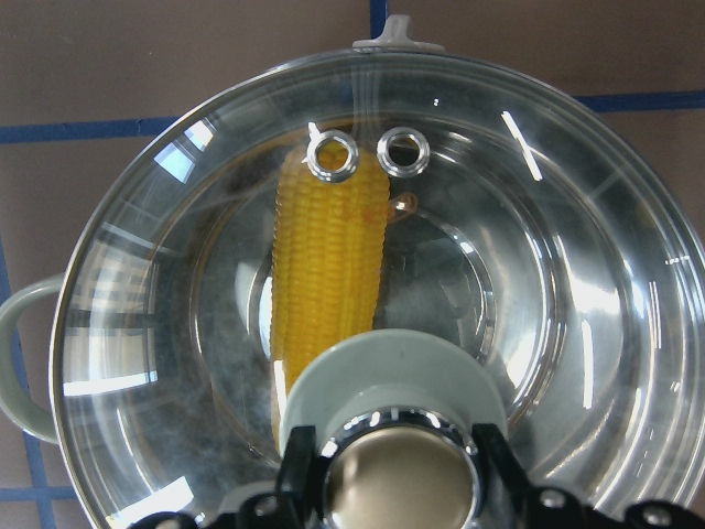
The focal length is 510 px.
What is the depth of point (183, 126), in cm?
16.7
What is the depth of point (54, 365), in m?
0.180
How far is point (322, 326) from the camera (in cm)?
22.4
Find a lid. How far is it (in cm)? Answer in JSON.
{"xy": [438, 195], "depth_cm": 26.5}
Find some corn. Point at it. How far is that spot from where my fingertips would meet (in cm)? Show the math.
Where the fingertips would meet: pixel (393, 452), depth ≈ 16.0 cm
Corn: pixel (328, 225), depth ≈ 21.6 cm
Ahead = object depth − fingertip depth = 21.6 − 16.0 = 5.6 cm
Right of the fingertips ≈ -2.4 cm
Down from the fingertips ≈ -7.5 cm
Distance = √(ahead² + right² + down²) = √(5.6² + (-2.4)² + (-7.5)²) = 9.7 cm
